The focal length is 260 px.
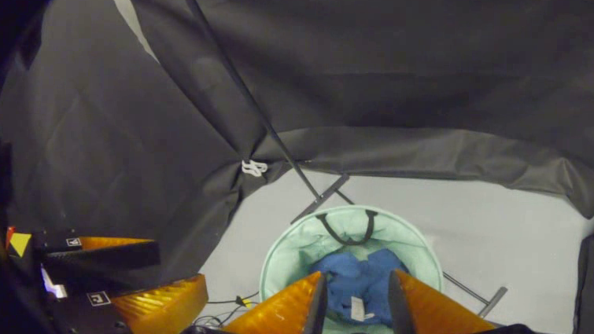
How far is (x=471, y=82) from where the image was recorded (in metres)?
0.499

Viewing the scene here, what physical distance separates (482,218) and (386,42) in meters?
0.710

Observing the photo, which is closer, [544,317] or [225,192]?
[544,317]

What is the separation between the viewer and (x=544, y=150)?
0.549 metres

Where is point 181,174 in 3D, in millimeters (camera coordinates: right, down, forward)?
(-515, 29, 1030)

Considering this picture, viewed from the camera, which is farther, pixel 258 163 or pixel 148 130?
pixel 258 163

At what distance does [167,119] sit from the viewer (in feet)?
2.668

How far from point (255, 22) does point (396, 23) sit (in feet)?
1.090

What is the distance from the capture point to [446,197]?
78.6cm

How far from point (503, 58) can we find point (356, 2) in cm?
37.2

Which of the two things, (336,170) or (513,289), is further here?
(336,170)

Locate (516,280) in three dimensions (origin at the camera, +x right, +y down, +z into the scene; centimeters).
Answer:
(66.2, 41.4, 48.7)

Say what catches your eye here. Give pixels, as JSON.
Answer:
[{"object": "hamper", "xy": [293, 242]}, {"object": "blue garment", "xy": [360, 286]}]

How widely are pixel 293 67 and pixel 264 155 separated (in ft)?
1.753

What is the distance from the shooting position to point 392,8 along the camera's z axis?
413mm

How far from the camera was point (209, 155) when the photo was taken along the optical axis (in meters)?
1.055

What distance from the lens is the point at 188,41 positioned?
594 millimetres

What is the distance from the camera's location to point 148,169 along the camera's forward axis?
0.911 m
